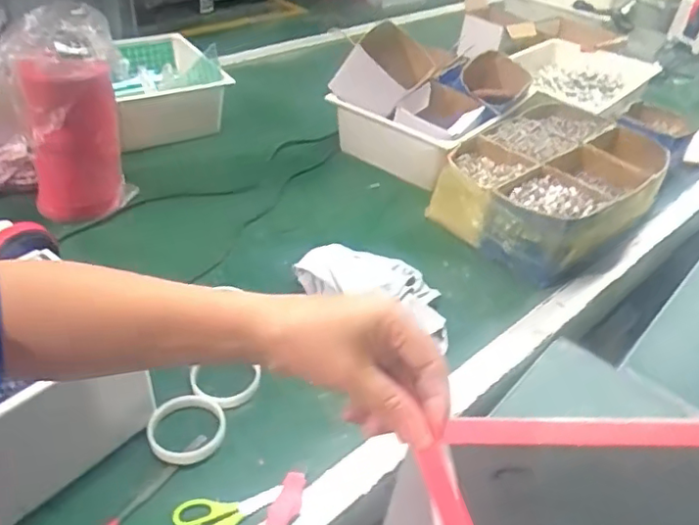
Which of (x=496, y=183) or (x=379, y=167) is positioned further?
(x=379, y=167)

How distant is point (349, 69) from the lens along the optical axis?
1085 millimetres

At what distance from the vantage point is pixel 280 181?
111.1 centimetres

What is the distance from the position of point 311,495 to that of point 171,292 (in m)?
0.376

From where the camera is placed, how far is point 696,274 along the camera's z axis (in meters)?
1.002

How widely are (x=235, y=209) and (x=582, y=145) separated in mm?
642

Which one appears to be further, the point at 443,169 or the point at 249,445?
the point at 443,169

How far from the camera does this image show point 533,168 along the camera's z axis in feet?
3.246

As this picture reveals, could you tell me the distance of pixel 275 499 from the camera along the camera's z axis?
627 mm

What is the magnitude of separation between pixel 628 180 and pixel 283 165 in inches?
24.75

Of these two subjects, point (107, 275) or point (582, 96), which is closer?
point (107, 275)

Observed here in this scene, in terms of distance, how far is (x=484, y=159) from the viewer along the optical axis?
3.421 ft

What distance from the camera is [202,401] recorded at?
0.710 m

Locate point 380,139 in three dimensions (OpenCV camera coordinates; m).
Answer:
(0.059, -0.236, 1.145)

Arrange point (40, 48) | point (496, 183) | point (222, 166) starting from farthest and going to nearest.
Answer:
point (222, 166) → point (496, 183) → point (40, 48)

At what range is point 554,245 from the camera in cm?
90.5

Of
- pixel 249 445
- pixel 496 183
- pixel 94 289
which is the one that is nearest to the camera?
pixel 94 289

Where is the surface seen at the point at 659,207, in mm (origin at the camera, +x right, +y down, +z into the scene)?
(590, -105, 1135)

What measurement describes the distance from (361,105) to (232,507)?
0.759 meters

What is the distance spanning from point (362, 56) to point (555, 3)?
115.3cm

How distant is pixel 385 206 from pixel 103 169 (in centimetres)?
49.0

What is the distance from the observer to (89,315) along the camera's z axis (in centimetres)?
33.1

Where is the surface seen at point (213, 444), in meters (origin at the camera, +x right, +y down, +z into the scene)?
(-0.153, 0.205, 0.673)
